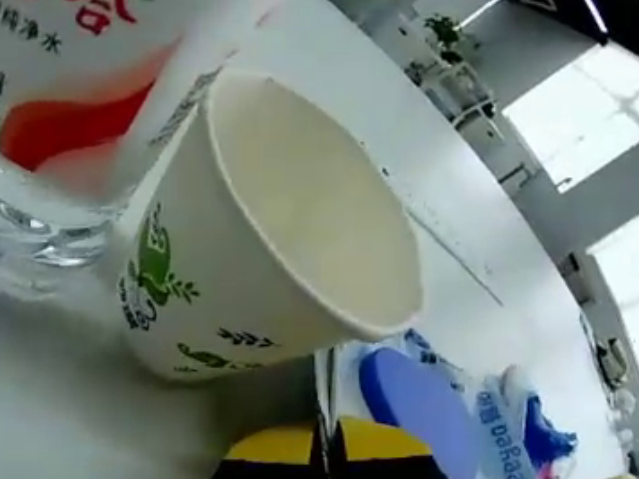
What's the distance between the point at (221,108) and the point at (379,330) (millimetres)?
61 millimeters

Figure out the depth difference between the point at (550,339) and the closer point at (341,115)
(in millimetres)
204 millimeters

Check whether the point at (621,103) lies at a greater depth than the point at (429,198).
Yep

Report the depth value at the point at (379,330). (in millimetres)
73 millimeters

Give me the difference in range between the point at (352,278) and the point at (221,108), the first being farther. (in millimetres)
22 millimeters

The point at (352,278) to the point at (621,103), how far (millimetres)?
4052 millimeters

